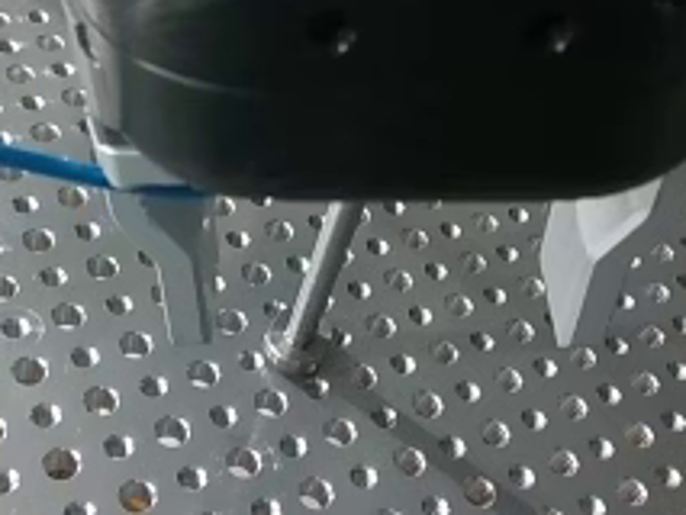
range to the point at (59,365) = 25 centimeters.
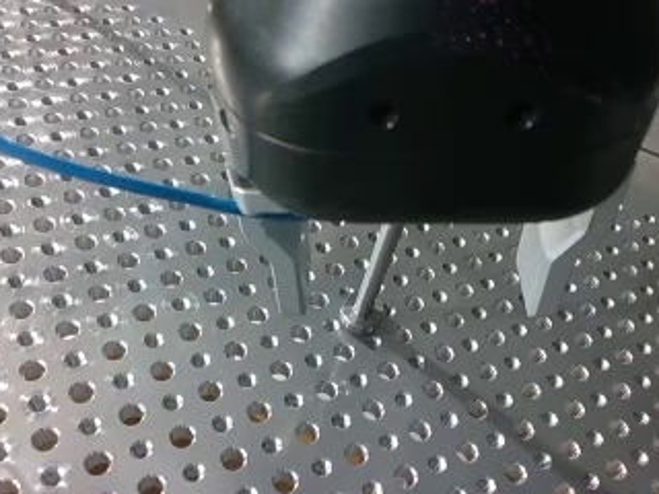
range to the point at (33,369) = 23 centimeters.
